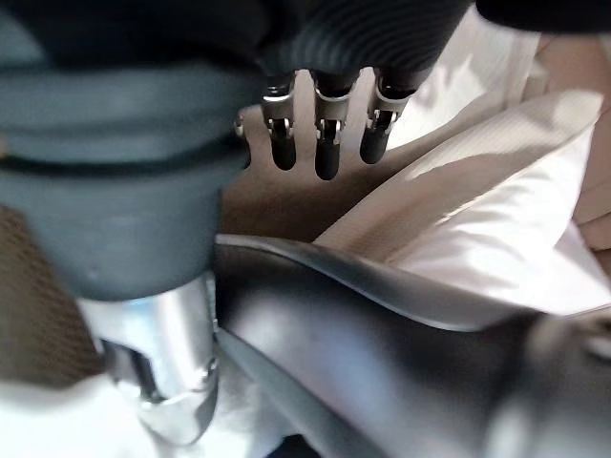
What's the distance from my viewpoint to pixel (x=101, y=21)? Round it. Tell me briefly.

Its depth is about 7 centimetres.

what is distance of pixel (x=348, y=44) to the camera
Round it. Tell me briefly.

Around 8 centimetres.

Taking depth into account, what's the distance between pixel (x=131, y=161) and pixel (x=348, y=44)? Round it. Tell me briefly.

roughly 6 centimetres

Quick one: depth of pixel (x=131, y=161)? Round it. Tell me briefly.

6 centimetres or so.

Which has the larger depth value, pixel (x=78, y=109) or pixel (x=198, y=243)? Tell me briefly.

Pixel (x=198, y=243), by depth.

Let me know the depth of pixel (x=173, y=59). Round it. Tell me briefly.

6 centimetres.

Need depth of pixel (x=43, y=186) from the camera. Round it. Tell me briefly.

It's roughly 6 centimetres from the lens.

